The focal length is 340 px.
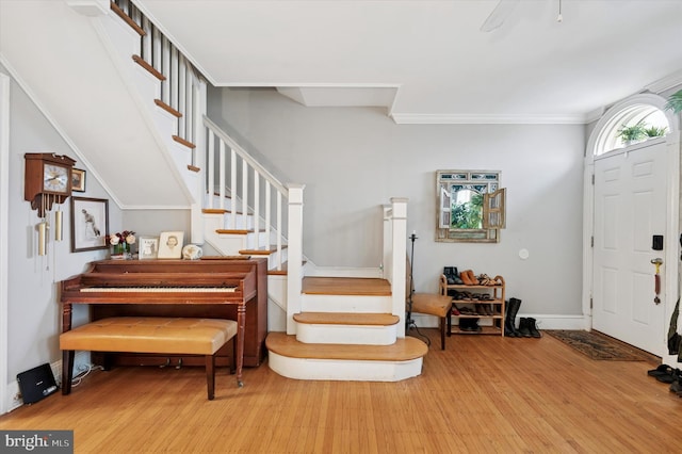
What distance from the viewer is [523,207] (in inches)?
166

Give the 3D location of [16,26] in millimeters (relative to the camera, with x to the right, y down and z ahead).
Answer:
(-1938, -1200, 2012)

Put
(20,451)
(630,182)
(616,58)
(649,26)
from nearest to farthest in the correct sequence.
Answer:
(20,451)
(649,26)
(616,58)
(630,182)

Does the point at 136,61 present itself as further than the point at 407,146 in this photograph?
No

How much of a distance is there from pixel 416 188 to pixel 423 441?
288 cm

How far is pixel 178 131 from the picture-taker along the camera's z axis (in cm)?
306

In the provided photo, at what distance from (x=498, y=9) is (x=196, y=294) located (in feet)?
8.80

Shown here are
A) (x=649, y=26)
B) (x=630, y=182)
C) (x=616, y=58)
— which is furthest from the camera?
(x=630, y=182)

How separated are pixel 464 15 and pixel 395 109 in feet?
5.83

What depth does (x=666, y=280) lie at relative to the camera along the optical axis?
3162mm

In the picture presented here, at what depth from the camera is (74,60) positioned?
85.7 inches

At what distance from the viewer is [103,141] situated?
266 cm

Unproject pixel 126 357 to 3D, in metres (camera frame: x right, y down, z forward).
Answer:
(-1.88, 1.14, 2.95)

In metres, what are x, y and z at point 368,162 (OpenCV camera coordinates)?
(0.34, -0.81, 4.24)

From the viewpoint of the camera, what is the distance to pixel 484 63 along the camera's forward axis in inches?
113

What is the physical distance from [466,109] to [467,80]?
0.81 meters

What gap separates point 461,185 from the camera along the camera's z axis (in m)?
4.19

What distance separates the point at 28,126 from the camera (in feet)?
7.75

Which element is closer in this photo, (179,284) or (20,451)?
(20,451)

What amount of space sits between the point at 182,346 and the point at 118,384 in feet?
2.69

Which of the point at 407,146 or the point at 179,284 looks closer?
the point at 179,284

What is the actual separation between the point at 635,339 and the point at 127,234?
17.0 ft

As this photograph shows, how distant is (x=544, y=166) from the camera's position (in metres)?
4.21
